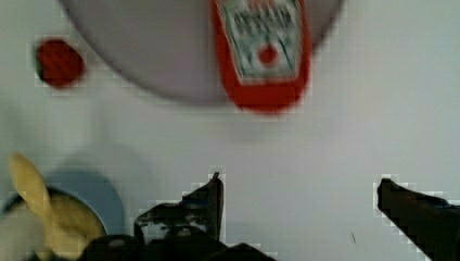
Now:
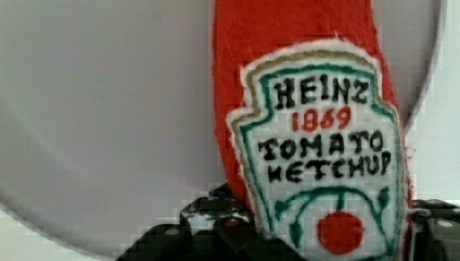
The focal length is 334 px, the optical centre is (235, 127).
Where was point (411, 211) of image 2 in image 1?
on the gripper
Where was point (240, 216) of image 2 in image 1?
on the gripper
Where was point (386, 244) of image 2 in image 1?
moved
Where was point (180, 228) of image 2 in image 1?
on the gripper
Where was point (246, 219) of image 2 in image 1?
on the gripper
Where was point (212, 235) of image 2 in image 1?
on the gripper
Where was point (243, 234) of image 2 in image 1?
on the gripper
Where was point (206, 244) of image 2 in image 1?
on the gripper
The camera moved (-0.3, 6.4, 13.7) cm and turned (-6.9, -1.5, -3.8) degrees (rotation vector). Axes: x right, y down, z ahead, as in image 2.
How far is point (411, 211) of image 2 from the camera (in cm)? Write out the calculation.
In image 1: it moves with the camera, so can't triangulate
Depth by eye ~ 12.3 cm
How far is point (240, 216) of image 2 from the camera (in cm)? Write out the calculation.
In image 1: it moves with the camera, so can't triangulate
Depth by eye ~ 11.1 cm
